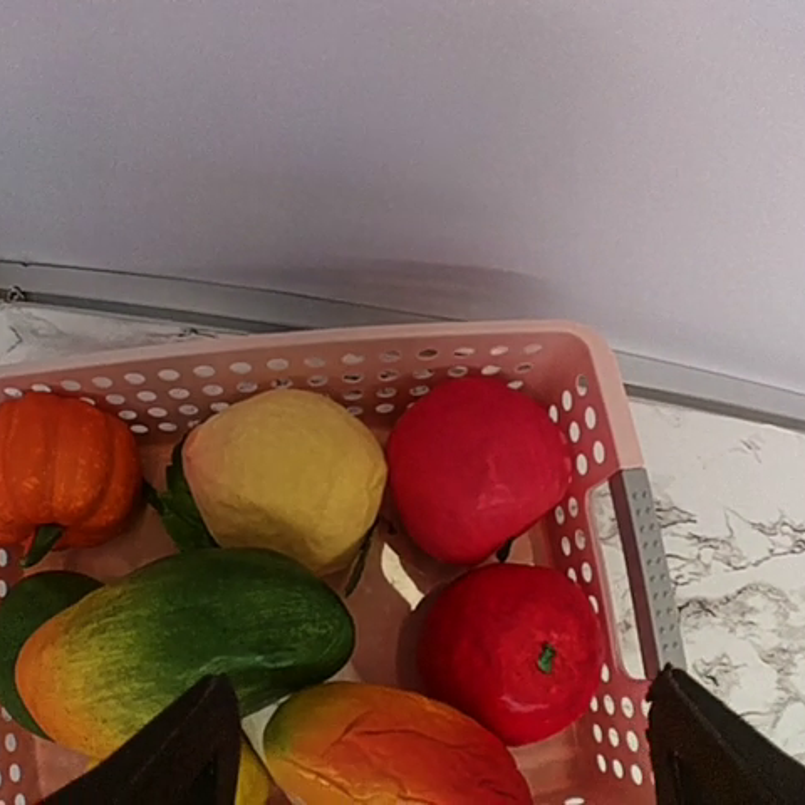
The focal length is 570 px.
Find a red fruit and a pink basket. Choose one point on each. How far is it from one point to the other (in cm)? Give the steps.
Red fruit: pixel (478, 457), depth ≈ 21.1 cm
Pink basket: pixel (232, 373), depth ≈ 21.6 cm
Gap in the image plane ≈ 10.2 cm
Depth gap = 21.6 − 21.1 = 0.5 cm
Distance = √(gap in the image plane² + depth gap²) = √(10.2² + 0.5²) = 10.2 cm
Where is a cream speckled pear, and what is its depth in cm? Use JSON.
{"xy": [284, 470], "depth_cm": 19.3}
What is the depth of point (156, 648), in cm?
14.1
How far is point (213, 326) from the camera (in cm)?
30.9
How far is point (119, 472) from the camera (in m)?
0.20
